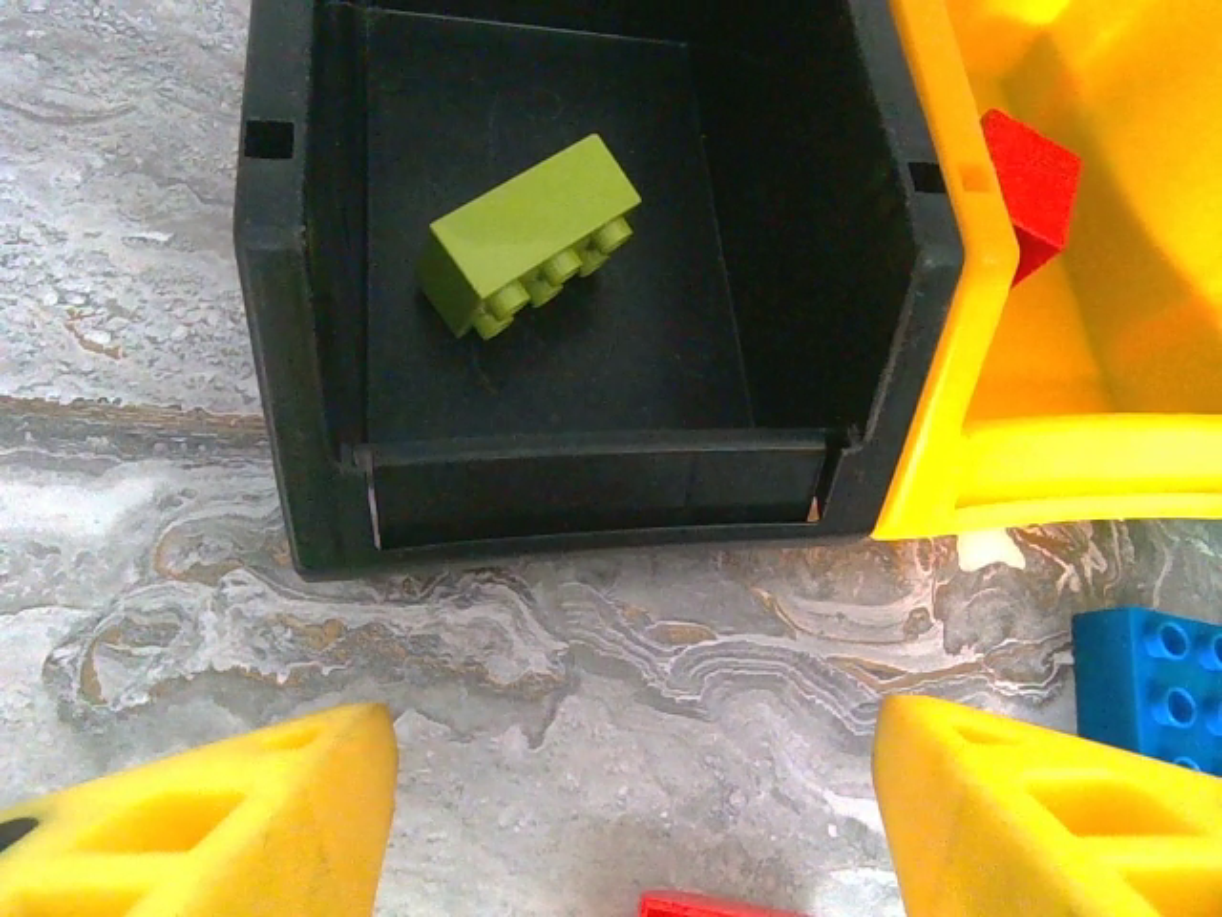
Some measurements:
Input: To set a sponge in the same half of the image as the part of the black bin at (306, 383), should the robot put it in the left or right half?
Output: Left
Input: Suppose wrapping paper unrolled sideways across the frame reached the lime brick at (529, 234) first and the red brick at (1030, 182) second. Which edge, left or right, did it start at?
Output: Left
